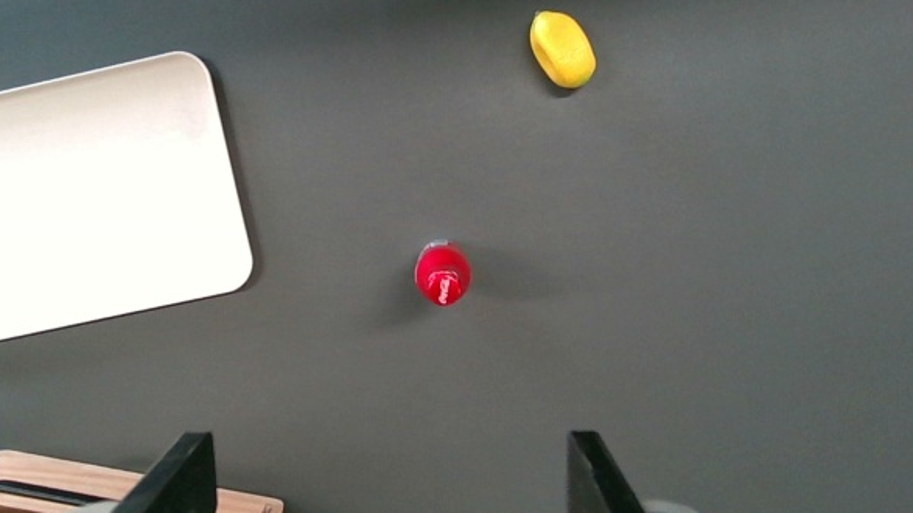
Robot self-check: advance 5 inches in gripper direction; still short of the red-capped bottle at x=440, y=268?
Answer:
Yep.
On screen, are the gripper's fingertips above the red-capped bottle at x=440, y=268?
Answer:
Nope.
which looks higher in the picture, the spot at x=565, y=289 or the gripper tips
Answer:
The spot at x=565, y=289.
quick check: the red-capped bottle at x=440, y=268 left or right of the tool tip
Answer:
Right.
